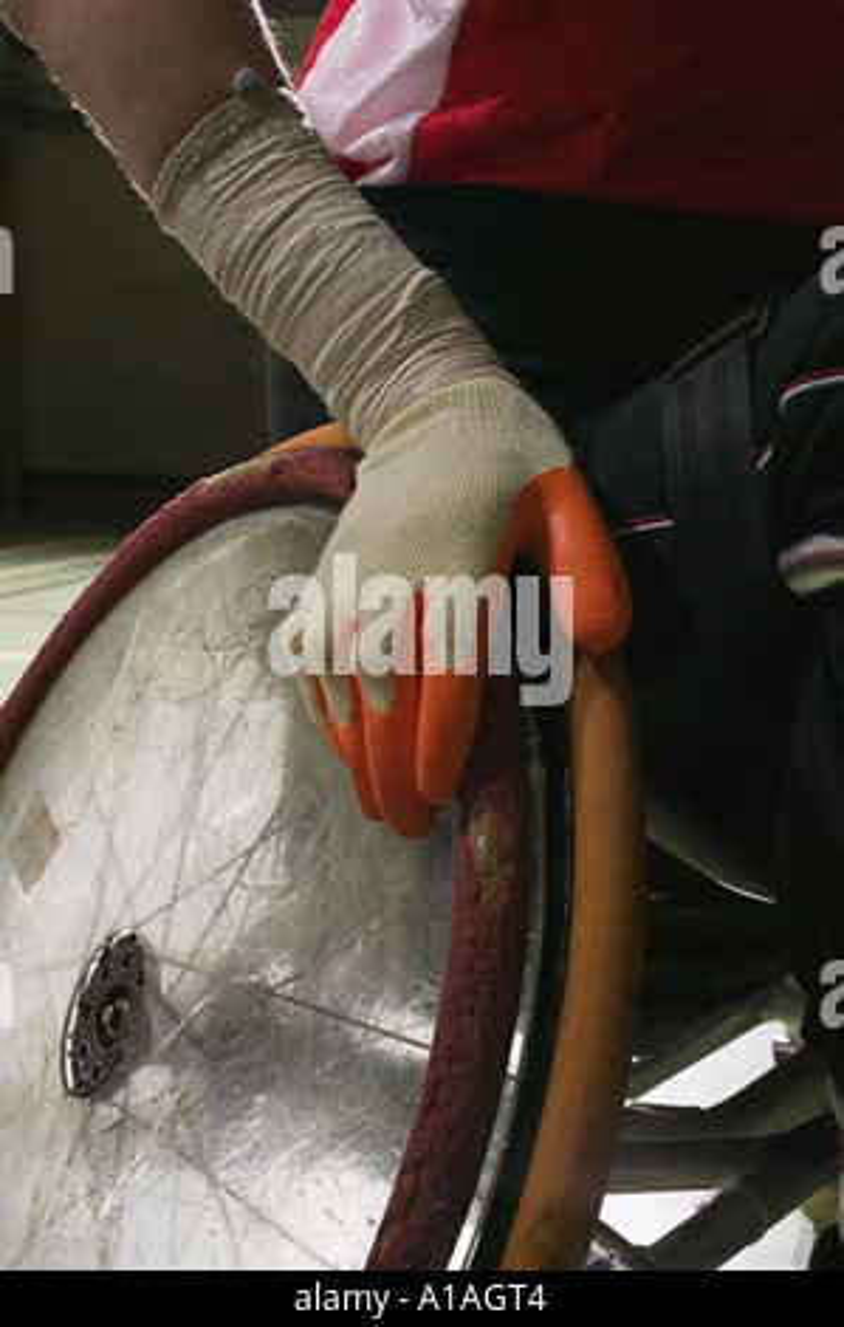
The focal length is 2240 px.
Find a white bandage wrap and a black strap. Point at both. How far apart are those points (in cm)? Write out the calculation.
White bandage wrap: pixel (314, 263), depth ~ 100.8 cm
Black strap: pixel (721, 489), depth ~ 94.5 cm
Difference across the image ~ 20.5 cm
Depth difference = 100.8 - 94.5 = 6.3 cm
Straight-line distance = sqrt(difference across the image**2 + depth difference**2) = sqrt(20.5**2 + 6.3**2) = 21.4 cm
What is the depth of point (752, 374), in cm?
95.8
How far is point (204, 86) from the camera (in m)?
1.027
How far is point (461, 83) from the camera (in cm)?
105.7
